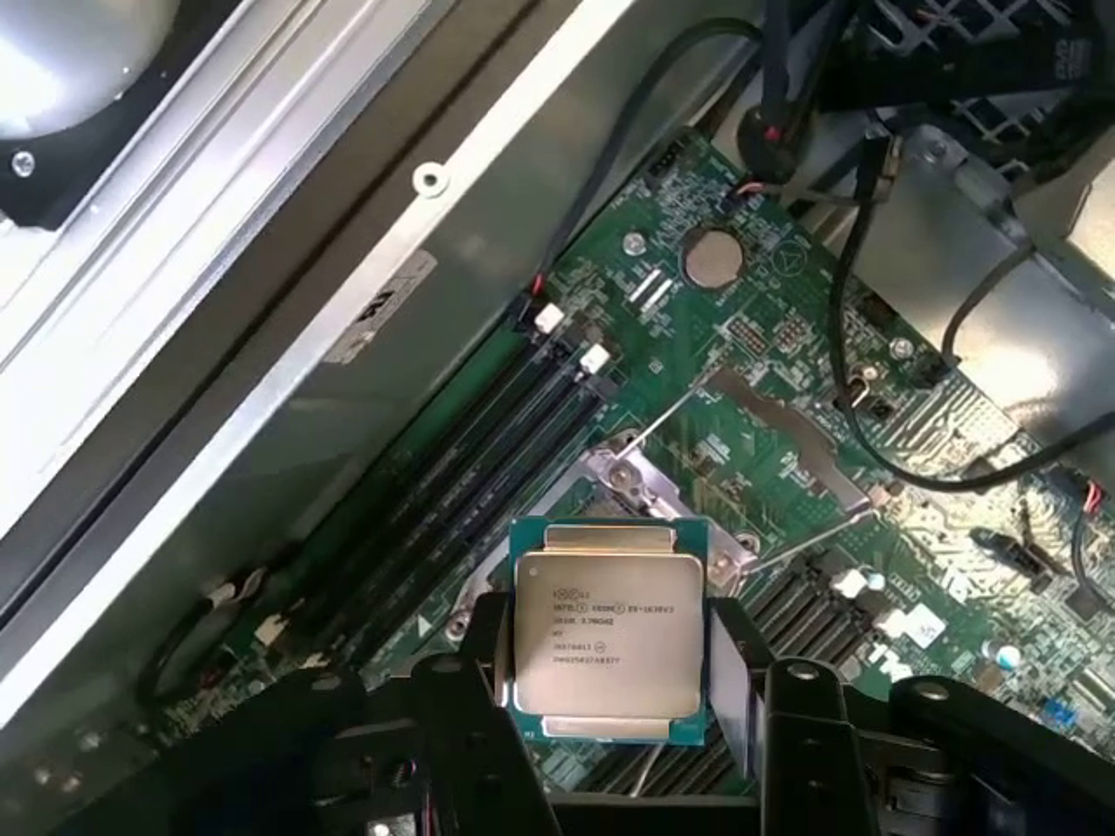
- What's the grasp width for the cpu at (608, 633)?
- 4.0 centimetres.
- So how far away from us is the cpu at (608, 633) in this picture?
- 14.2 centimetres.
